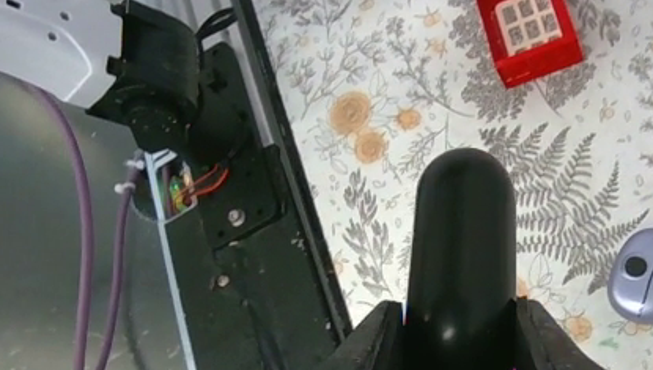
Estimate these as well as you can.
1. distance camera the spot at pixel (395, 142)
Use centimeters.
55.8 centimeters
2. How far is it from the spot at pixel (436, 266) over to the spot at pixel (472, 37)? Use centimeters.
45.1 centimeters
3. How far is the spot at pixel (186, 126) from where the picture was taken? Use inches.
22.0 inches
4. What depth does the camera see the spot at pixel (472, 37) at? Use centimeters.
55.8 centimeters
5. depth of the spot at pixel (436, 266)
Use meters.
0.140 meters
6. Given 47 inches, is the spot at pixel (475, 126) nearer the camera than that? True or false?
true
